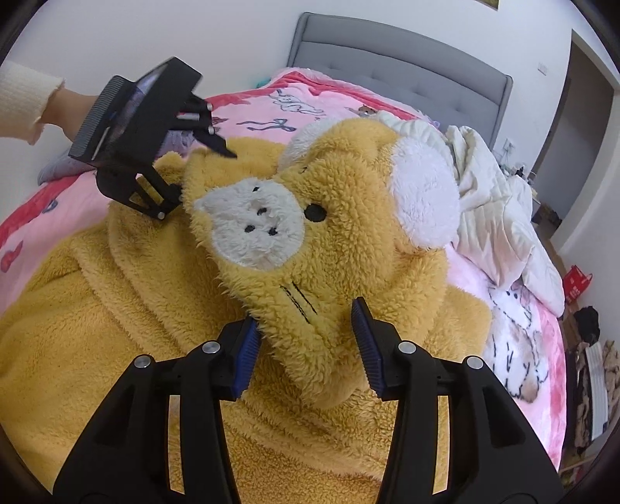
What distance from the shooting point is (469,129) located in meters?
0.46

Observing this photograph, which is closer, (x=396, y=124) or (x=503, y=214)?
(x=503, y=214)

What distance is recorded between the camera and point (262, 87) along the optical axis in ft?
3.55

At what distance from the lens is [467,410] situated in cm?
4.5

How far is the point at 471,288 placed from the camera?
31.1cm

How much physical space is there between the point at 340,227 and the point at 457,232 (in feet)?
1.20

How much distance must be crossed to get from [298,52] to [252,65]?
46.1 cm

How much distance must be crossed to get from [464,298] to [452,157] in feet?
1.28

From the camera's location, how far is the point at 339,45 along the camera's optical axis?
1.21m

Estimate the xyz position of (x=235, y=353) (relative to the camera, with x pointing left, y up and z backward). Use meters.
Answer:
(0.026, -0.038, -0.075)

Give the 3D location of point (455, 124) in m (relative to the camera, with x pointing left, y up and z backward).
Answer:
(-0.958, 0.786, -1.178)

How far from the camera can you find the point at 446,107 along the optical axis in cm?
115.1

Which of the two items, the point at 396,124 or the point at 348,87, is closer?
the point at 396,124

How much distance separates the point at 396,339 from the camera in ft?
0.27

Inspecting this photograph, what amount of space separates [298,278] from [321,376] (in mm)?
50

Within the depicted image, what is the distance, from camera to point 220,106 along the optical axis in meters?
0.74

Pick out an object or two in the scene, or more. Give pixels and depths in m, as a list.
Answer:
- crumpled cream quilt (496,216): 0.317 m
- yellow fleece animal robe (128,349): 0.147 m
- grey headboard (406,66): 1.127 m

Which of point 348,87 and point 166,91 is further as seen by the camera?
point 348,87
